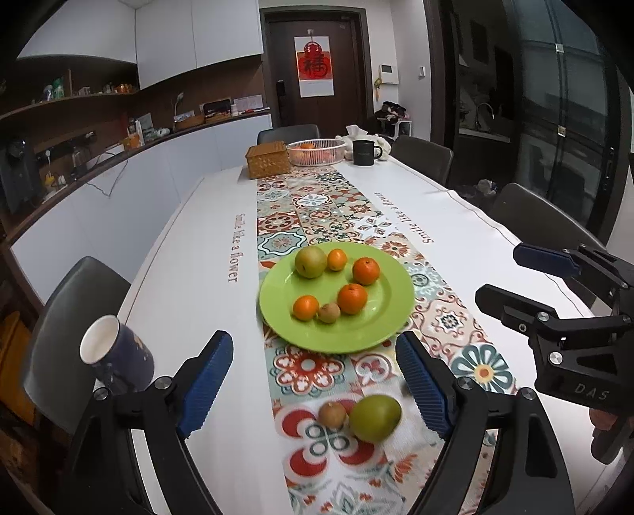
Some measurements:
Operator: Tell me the distance from the viewpoint to the spot at (297, 266). A rough figure will do.
Robot: 14 inches
Operator: Give a pixel on a black mug, and its distance along the optical axis in inches.
Robot: (365, 153), 33 inches
Operator: Depth estimate for the spot at (501, 229), please. A rough figure will do.
Robot: 18 inches
Operator: what depth is the green fruit at (375, 418) at
A rough figure will do.
Robot: 7 inches
Operator: Can you see the pear?
Robot: Yes
